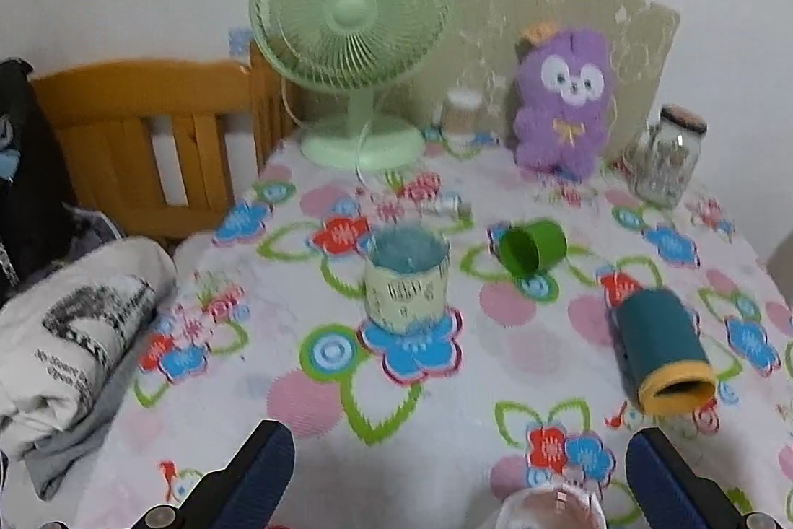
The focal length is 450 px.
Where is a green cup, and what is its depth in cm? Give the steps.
Pixel: (534, 247)
Edge pixels: (499, 258), (564, 236)
Size in the image = √((564 - 499)² + (258 - 236)²) = 69 px
Actual size ≈ 6.9 cm
Distance from the camera = focal length × actual size / size in the image = 450 × 6.9 / 69 = 45.0 cm
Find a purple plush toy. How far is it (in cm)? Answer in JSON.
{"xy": [562, 77], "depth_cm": 53.4}
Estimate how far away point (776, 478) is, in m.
0.293
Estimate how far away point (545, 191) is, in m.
0.566
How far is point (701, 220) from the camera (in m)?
0.595
